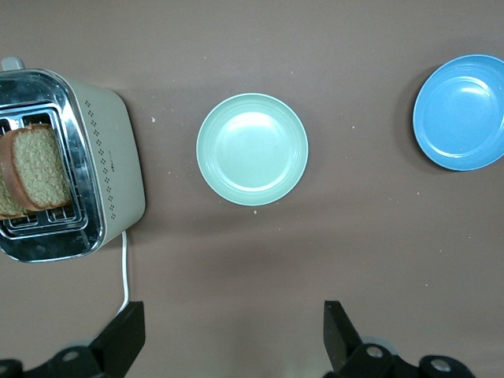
Q: In the tool frame, what's the up-or-down component of the offset to the slices at 35,170 from the tool axis?
A: That's 71 millimeters up, gripper frame.
Q: You're trying to reach the toaster at 109,165. Move left or right?
A: Left, I think.
Q: Moving forward 400 millimeters along where it's aimed, does the hand stay short of the toaster at 109,165? Reply YES or NO.
A: NO
Q: lateral delta fingertips to the slices at 35,170
A: For the slices at 35,170: 259 millimeters to the left.
Q: what is distance of the slices at 35,170 to the camera
A: 371 millimeters or so.
